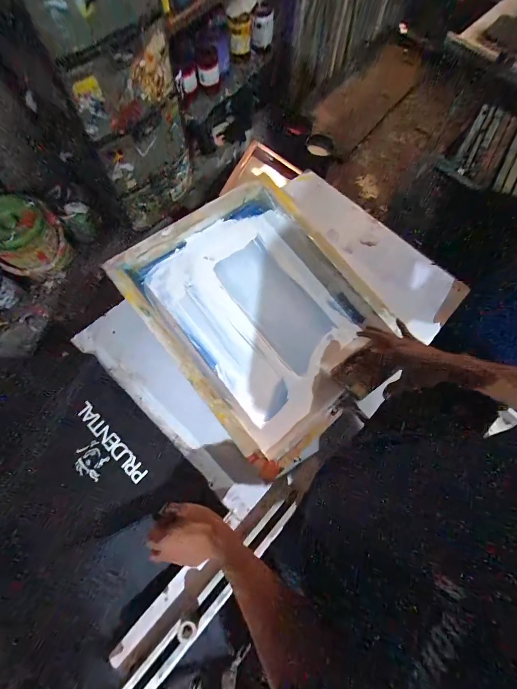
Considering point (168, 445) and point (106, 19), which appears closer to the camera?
point (168, 445)

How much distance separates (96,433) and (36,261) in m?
0.97

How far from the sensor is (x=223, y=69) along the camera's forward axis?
1282 millimetres

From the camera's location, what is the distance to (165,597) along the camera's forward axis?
516 millimetres

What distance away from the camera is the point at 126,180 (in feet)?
4.08

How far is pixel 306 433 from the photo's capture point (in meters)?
0.61

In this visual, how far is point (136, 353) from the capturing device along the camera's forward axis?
2.220 feet

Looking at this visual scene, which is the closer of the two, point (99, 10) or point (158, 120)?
point (99, 10)

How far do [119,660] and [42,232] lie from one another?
1328 mm

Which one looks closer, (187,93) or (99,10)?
(99,10)

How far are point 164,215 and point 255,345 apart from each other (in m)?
1.12

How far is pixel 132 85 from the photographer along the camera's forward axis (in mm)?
956

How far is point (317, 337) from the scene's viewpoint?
69.5 cm

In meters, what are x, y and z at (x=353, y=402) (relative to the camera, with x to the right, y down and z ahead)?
(0.196, 0.120, 0.619)

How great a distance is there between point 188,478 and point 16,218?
1184mm

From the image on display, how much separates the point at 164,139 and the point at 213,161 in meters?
0.55

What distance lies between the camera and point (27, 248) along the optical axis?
116.4 cm

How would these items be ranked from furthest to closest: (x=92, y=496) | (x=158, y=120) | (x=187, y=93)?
1. (x=187, y=93)
2. (x=158, y=120)
3. (x=92, y=496)

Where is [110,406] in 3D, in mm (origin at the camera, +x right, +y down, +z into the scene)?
(-310, 130, 626)

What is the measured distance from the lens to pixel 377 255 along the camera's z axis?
80.3 cm

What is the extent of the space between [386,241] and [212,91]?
1231 mm

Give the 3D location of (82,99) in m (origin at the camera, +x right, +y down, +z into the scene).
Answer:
(-0.517, -0.722, 0.879)

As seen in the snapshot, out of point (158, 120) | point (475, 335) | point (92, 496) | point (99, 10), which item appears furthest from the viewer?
point (158, 120)
